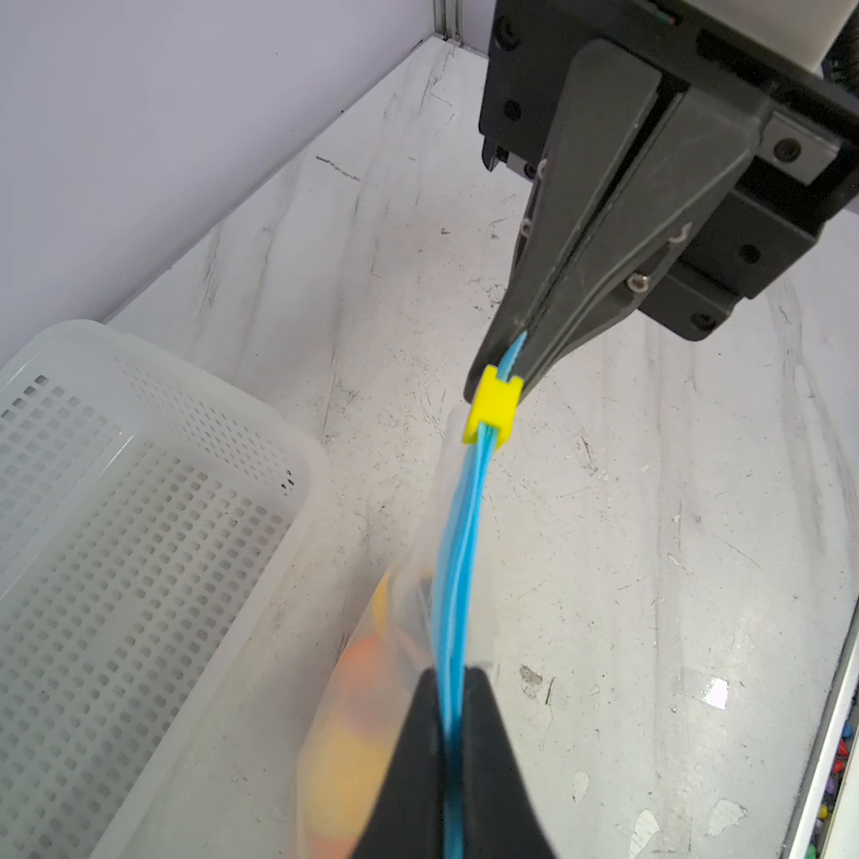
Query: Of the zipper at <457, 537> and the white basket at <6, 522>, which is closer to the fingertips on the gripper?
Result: zipper
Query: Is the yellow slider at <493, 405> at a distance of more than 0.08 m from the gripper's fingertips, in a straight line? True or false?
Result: False.
